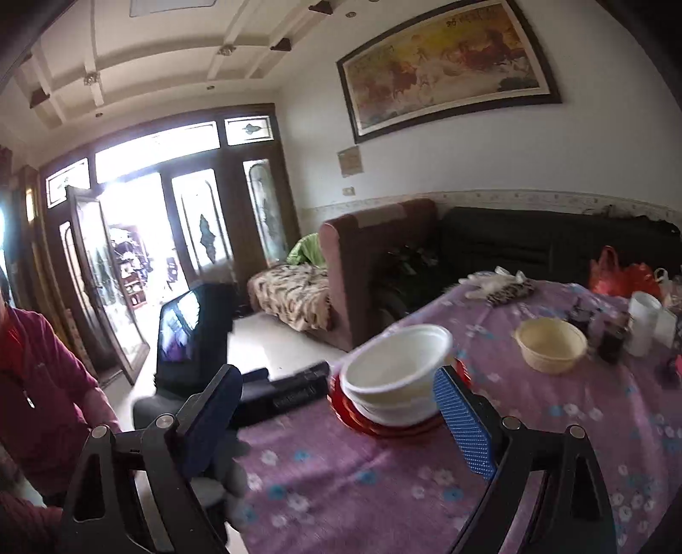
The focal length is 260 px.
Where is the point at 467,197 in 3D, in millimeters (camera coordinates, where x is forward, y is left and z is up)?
(1670, -964, 709)

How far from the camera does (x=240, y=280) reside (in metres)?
3.126

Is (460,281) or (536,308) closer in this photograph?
(536,308)

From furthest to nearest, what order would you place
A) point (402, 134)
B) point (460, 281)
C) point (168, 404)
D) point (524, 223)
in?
point (402, 134) > point (524, 223) > point (460, 281) > point (168, 404)

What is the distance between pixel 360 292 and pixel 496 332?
1.142m

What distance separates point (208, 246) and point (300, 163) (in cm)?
155.3

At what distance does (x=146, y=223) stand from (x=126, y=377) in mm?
1779

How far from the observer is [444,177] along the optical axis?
1.761 metres

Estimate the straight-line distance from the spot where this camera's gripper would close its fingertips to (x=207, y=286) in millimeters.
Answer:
96

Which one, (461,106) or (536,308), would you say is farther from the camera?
(461,106)

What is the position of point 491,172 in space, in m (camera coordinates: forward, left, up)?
(1.446, -1.075, 0.839)

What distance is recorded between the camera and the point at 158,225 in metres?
2.538

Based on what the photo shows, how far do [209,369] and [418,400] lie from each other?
22.0 cm

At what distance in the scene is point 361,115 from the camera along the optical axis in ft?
6.776

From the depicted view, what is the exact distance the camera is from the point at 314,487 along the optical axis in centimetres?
25.0

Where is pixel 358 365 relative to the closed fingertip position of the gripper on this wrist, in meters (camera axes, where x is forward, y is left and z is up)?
(0.237, -0.030, -0.067)

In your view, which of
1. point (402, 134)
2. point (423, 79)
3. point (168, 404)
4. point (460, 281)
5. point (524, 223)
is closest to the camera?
point (168, 404)

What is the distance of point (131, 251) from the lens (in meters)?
2.380

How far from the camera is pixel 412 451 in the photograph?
281 millimetres

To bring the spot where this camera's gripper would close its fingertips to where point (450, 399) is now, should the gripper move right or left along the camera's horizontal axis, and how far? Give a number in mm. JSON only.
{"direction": "right", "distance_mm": 46}

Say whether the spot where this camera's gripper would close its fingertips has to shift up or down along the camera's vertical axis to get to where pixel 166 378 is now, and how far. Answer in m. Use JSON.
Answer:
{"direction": "down", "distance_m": 0.021}

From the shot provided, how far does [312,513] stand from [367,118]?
2.634 metres

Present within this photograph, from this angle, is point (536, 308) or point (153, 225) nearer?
point (536, 308)

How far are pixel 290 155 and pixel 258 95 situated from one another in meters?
1.058

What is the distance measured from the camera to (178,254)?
2667 mm

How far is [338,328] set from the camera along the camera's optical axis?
1755 millimetres

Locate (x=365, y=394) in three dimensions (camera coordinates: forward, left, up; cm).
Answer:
(27.6, -3.2, -11.3)
